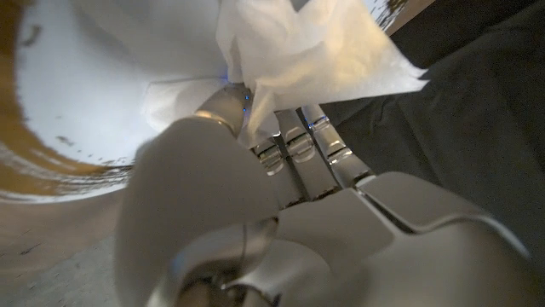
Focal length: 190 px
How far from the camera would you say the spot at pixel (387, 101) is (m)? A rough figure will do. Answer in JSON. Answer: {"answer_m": 0.35}
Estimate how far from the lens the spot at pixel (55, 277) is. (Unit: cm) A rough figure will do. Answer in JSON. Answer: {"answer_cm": 55}
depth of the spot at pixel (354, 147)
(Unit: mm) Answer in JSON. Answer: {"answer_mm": 419}
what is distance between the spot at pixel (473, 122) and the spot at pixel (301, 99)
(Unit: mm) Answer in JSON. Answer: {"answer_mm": 340}
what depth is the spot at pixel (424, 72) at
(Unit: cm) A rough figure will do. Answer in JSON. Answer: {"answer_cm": 30}
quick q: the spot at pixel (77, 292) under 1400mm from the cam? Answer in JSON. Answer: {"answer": true}
